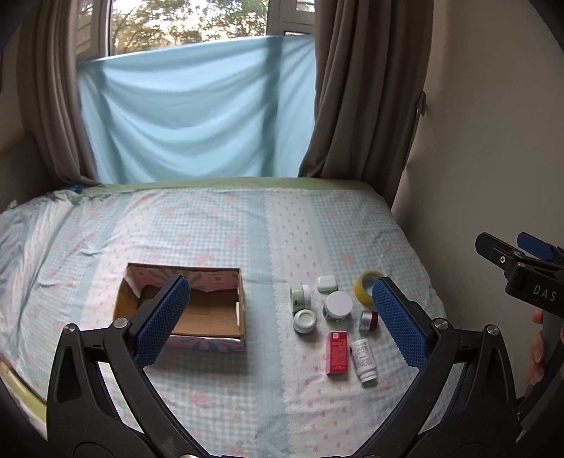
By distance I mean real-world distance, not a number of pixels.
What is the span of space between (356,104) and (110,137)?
1.263 metres

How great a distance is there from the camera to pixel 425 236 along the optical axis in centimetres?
78.7

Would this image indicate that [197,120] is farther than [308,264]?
Yes

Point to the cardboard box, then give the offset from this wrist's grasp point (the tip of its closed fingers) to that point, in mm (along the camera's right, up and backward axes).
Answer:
(212, 317), offset (-174, -218, -349)

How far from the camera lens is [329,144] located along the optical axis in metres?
0.858

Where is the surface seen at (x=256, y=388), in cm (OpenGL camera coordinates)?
(-5.6, -37.5, -36.1)

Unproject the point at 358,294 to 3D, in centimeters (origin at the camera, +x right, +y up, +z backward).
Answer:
(20.8, -21.3, -53.7)

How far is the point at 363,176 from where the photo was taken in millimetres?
1006

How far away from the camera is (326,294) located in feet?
1.822

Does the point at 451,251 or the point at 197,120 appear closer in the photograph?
the point at 451,251

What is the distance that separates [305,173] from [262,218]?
38.7 centimetres

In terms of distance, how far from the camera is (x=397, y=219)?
0.987 meters

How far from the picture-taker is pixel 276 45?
0.730 metres

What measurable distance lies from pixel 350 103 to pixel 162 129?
0.886 meters

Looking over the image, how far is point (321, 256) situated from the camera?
646 mm

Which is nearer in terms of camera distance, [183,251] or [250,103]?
[183,251]

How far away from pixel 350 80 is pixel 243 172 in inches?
28.48

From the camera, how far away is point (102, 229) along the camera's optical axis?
0.638 metres
